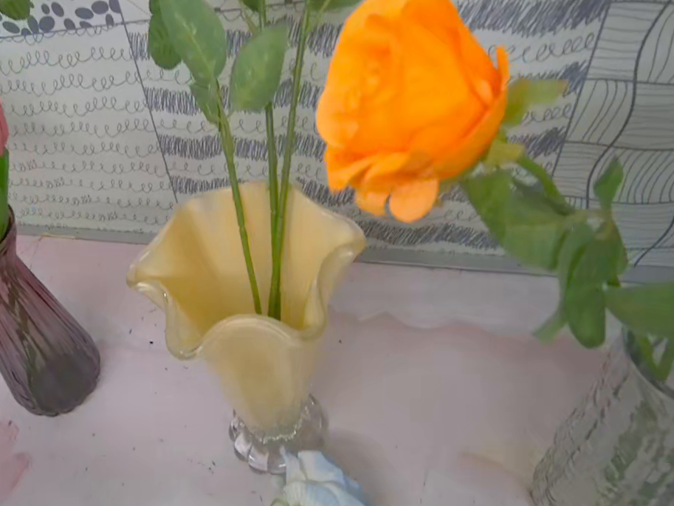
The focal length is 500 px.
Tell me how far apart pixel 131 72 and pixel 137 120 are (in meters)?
0.058

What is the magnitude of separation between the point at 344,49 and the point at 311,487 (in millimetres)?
303

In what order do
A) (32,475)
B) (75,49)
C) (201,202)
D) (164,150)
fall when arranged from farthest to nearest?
(164,150) > (75,49) > (32,475) > (201,202)

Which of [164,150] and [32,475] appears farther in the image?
[164,150]

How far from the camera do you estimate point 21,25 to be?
1.662ft

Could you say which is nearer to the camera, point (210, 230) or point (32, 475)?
point (210, 230)

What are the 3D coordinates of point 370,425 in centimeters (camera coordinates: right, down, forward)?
(2.8, 15.1, 48.2)

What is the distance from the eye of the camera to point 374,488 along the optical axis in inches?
17.37

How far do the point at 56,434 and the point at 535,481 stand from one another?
44.6cm

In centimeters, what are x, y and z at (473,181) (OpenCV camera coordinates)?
(4.3, -2.2, 19.7)

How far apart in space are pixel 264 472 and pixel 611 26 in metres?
0.437

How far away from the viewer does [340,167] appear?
18.9 cm

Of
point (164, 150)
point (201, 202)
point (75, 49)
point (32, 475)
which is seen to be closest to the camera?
point (201, 202)

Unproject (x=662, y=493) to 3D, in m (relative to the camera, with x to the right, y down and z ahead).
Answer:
(0.174, 0.129, 0.330)

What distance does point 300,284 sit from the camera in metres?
0.368

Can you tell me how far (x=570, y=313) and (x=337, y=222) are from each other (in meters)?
0.148

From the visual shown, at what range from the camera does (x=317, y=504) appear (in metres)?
0.379

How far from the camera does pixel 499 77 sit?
180 millimetres

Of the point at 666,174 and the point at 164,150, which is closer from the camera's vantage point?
the point at 666,174

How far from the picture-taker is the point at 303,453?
15.81 inches

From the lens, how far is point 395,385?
1.680 feet

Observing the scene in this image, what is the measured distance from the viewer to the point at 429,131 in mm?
175

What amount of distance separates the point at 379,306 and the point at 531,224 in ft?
1.237
